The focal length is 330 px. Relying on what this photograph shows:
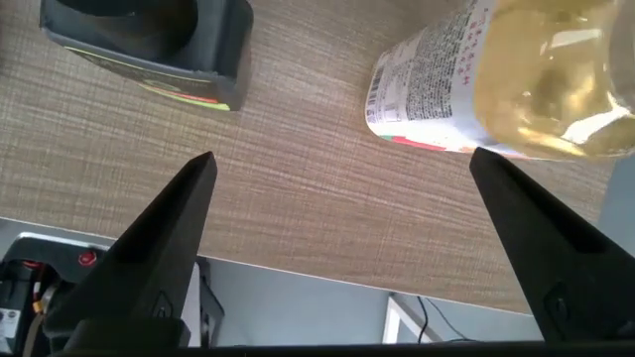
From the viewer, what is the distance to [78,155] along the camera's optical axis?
197 millimetres

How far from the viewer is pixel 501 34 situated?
10.2 cm

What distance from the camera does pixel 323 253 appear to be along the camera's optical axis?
0.235 m

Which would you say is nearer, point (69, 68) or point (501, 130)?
point (501, 130)

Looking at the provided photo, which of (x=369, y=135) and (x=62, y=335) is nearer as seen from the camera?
(x=62, y=335)

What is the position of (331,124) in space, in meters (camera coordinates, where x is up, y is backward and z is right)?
(0.037, -0.230, 0.012)

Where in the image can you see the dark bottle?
[149,45]

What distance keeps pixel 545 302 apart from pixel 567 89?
60 mm

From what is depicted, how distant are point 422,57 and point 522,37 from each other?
58 mm

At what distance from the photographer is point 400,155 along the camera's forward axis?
0.795ft

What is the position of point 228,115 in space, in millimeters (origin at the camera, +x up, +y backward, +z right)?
(40, -214, -58)

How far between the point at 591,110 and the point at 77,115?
0.812 ft

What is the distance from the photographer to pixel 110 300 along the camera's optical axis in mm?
67

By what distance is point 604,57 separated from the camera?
0.085 metres

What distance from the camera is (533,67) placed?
0.095m

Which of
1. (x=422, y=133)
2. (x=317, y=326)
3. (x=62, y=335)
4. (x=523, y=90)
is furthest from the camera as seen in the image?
(x=317, y=326)

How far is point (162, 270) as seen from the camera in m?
0.078

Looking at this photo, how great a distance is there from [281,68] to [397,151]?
103 mm
